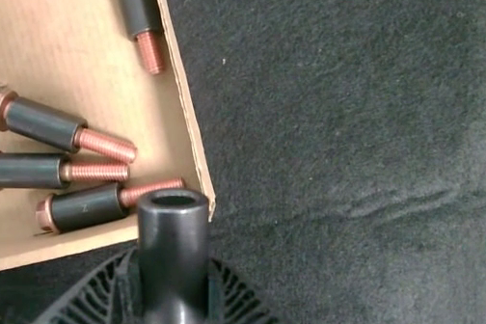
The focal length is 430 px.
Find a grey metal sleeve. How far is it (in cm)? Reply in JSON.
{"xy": [52, 126], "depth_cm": 20.7}
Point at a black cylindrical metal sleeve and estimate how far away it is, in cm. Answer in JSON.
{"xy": [172, 215], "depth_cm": 11.4}
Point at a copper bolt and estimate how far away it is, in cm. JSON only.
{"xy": [148, 43], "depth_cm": 20.0}
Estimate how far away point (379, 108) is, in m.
0.203
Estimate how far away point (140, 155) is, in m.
0.219
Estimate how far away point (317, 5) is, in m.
0.201
